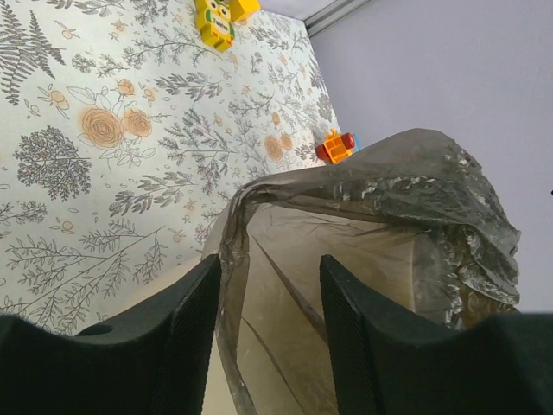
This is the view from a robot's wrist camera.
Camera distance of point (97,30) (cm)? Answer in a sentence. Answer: Point (97,30) has a depth from the camera of 36.8 cm.
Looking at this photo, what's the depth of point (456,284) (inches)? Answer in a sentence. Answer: The z-distance from the camera to point (456,284) is 6.2 in.
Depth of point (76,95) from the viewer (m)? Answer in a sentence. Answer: From the lens, point (76,95) is about 0.334 m away.
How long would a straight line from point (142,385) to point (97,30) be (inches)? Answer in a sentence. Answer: Measured in 3D, the distance from point (142,385) to point (97,30) is 15.7 in.
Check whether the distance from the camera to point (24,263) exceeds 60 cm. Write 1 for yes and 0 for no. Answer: 0
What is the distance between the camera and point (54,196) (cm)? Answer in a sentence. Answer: The depth of point (54,196) is 29.9 cm.
